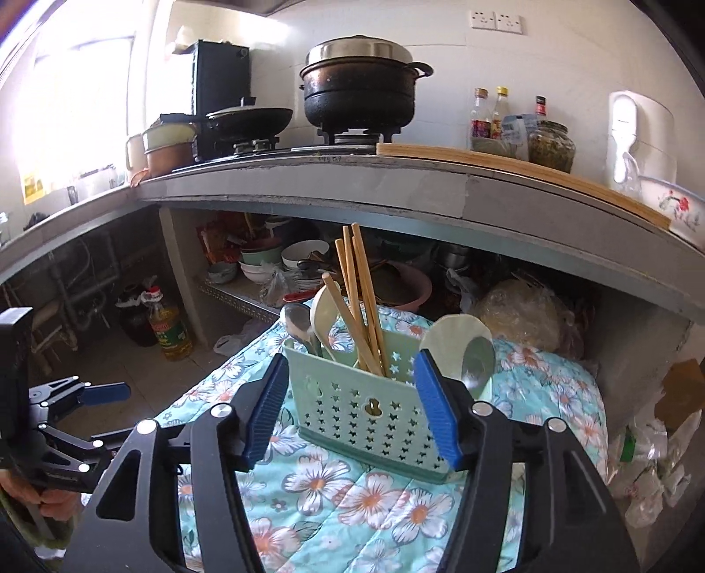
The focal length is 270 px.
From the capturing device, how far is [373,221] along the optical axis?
403mm

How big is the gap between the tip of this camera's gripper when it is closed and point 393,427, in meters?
0.135

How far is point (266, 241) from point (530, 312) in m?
0.811

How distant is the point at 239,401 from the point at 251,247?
836 mm

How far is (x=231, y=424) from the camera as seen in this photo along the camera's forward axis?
0.070 metres

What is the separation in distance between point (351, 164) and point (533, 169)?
24.1 centimetres

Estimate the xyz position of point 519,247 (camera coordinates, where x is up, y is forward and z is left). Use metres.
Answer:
(0.057, 0.305, -0.225)

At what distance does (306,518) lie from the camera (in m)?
0.200

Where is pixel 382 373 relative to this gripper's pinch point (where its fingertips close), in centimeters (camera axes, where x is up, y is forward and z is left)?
(-4.4, 12.7, -3.1)

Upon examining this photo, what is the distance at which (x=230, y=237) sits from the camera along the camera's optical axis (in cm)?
103.3

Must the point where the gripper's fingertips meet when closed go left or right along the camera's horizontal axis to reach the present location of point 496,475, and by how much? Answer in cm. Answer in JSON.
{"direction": "right", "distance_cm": 3.6}

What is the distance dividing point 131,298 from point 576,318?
1650 millimetres

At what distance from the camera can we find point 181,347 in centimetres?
102.5

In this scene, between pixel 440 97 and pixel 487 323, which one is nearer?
pixel 487 323

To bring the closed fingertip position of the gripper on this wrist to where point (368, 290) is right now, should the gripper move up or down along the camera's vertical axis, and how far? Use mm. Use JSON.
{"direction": "up", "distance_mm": 37}

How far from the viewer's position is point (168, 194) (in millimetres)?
645

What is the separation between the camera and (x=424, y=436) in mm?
210

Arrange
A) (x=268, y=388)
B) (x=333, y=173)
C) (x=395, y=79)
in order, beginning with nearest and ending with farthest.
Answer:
(x=268, y=388), (x=333, y=173), (x=395, y=79)

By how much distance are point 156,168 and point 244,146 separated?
45.9cm

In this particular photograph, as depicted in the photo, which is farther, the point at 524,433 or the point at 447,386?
the point at 447,386

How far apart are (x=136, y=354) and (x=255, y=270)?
2.904ft

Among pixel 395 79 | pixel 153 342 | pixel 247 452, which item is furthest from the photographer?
pixel 153 342

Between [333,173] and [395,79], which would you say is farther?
[395,79]

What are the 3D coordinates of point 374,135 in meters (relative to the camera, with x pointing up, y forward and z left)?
(0.382, 0.584, -0.062)

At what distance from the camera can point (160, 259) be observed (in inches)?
51.06

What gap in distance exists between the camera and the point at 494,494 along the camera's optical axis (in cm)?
4.3

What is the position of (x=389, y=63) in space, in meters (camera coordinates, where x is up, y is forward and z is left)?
(0.472, 0.409, -0.082)
